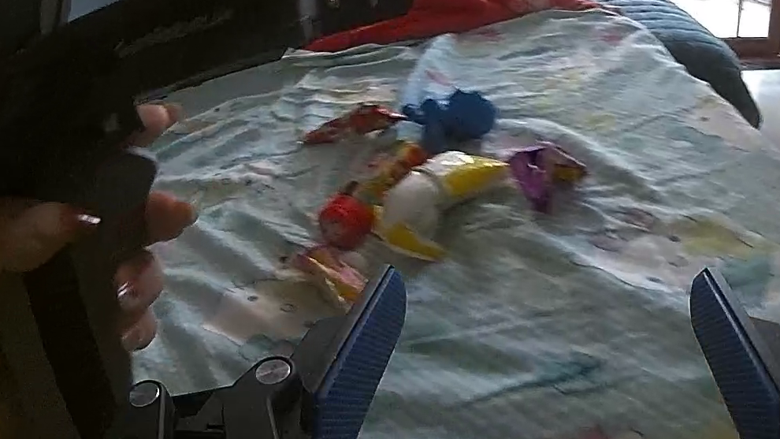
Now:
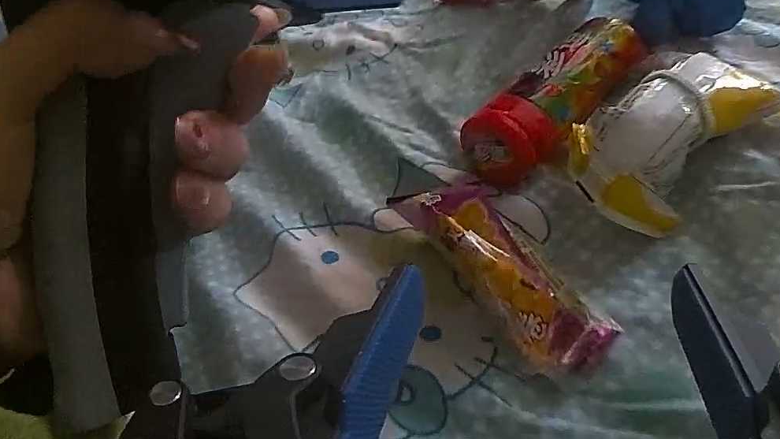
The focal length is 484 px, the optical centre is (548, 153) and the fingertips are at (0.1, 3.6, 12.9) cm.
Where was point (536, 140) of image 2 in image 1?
[357, 217]
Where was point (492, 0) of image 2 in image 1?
[335, 138]
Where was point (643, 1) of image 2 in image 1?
[427, 124]
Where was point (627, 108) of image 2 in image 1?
[395, 190]
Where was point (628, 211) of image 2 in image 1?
[409, 247]
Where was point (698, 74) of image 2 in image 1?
[439, 165]
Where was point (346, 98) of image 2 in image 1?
[249, 213]
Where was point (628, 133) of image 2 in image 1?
[395, 203]
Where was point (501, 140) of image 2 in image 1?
[337, 220]
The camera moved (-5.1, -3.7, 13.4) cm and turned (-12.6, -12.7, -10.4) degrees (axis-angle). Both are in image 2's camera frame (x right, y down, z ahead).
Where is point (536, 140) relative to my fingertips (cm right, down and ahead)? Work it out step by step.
Same point in image 1: (357, 217)
Lens distortion: too large to triangulate
Depth by eye ≈ 17.6 cm
Right of the camera = (x - centre x) · depth / focal length = (536 - 548) · 17.6 / 484 = -0.4 cm
Down from the camera = (y - centre y) · depth / focal length = (140 - 153) · 17.6 / 484 = -0.5 cm
Offset = (right, down, depth) - fingertips = (-0.4, -0.5, 17.6) - (0.1, 3.6, 12.9) = (-0.5, -4.1, 4.7) cm
Is that point where the fingertips would close? no
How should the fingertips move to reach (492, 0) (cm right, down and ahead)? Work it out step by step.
Same point in image 1: (335, 138)
Lens distortion: too large to triangulate
Depth by eye ≈ 28.4 cm
Right of the camera ≈ -3.4 cm
Down from the camera ≈ -9.3 cm
Offset = (right, down, depth) - fingertips = (-3.4, -9.3, 28.4) - (0.1, 3.6, 12.9) = (-3.5, -12.9, 15.5) cm
Is that point where the fingertips would close? no
